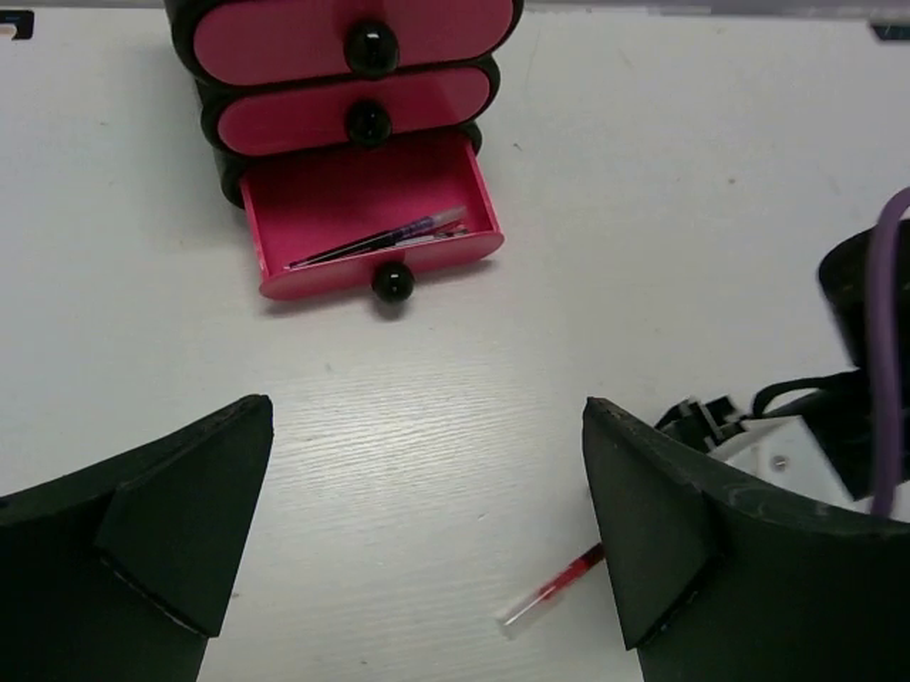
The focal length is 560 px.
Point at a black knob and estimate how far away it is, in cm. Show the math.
Position in the image: (371, 46)
Endpoints: (344, 50), (398, 50)
Apparent size = 398 - 344 = 54 px
Actual size ~ 2.9 cm
Depth = focal length * actual size / apparent size = 560 * 2.9 / 54 = 30.1 cm
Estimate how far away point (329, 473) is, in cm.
36.4
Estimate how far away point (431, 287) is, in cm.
42.7
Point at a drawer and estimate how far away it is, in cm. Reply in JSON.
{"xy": [242, 43], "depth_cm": 28.6}
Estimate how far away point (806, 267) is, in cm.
49.3
